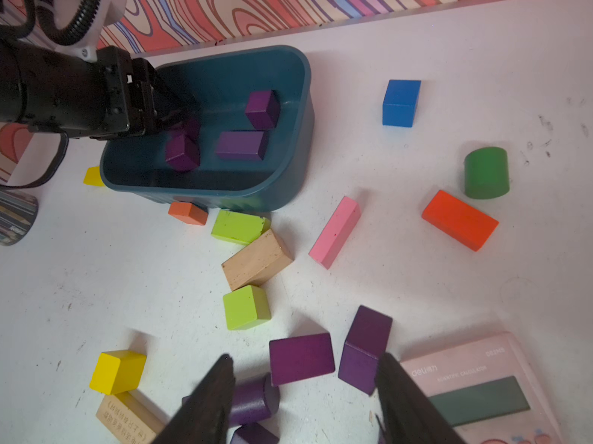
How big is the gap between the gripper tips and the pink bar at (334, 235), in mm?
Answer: The gap is 137 mm.
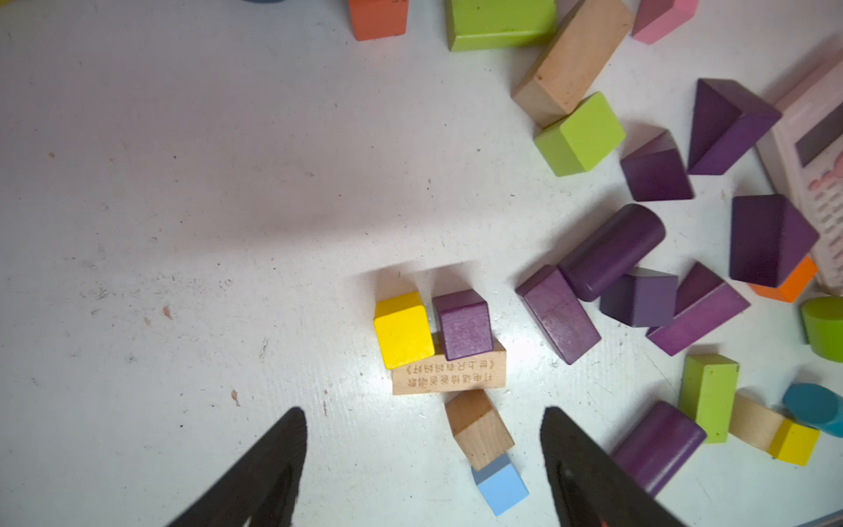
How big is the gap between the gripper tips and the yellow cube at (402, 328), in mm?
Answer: The gap is 70 mm.
